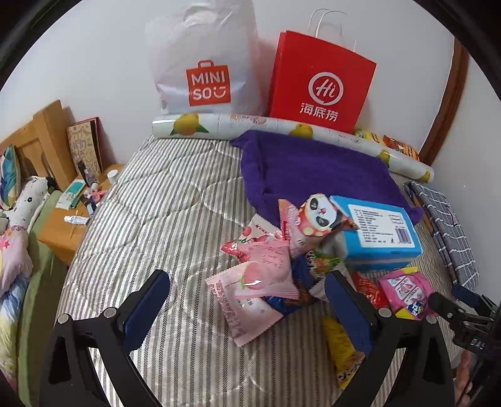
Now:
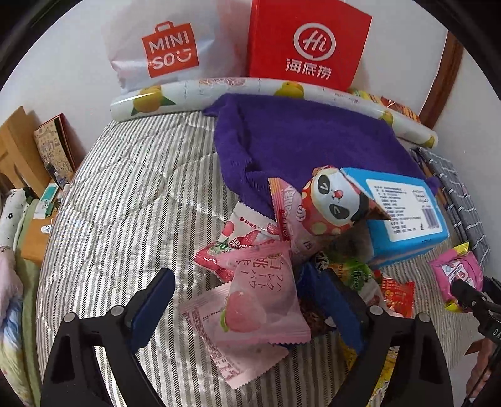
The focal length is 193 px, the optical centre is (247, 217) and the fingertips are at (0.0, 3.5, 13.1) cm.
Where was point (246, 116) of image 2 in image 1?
[264, 151]
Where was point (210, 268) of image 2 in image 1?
[233, 254]
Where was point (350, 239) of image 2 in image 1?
[332, 244]
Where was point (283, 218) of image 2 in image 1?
[286, 227]
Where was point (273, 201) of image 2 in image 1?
[280, 215]
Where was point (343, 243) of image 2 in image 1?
[328, 247]
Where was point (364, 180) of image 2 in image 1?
[346, 204]
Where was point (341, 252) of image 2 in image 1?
[326, 253]
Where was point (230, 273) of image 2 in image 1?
[247, 259]
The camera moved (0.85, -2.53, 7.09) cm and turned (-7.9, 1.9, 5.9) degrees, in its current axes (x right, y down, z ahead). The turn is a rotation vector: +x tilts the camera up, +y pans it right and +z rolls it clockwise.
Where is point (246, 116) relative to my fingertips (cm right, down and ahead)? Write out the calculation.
Same point in image 1: (264, 151)
Lens distortion: too large to triangulate
Depth by eye ≈ 27.8 cm
Right of the camera ≈ -0.1 cm
Down from the camera ≈ -16.1 cm
From the fingertips = (right, down, depth) - fingertips = (-0.1, -16.1, 27.8) - (0.0, 3.5, 13.1) = (-0.1, -19.6, 14.7) cm
Between the fingers? no
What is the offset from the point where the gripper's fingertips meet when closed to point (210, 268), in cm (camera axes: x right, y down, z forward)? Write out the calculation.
Same point in image 1: (233, 254)
Lens distortion: small
Without the rotation = (233, 254) rotated by (7.9, -1.9, -5.9) degrees = (229, 229)
Parallax in y = 229 - 268 = -39 px
Pixels from centre = 229 - 217 = 12 px
Depth = (focal length · move down - pixels from centre · move ahead) / parallax = (193 · (-2.53) - 12 · 7.09) / (-39) = (-488.29 - 85.08) / (-39) = -573.37 / (-39) = 14.7 cm
Right of the camera ≈ -2.9 cm
Down from the camera ≈ 4.1 cm
From the fingertips = (right, down, depth) - fingertips = (-2.9, 4.1, 14.7) - (0.0, 3.5, 13.1) = (-2.9, 0.6, 1.6) cm
Between the fingers? maybe
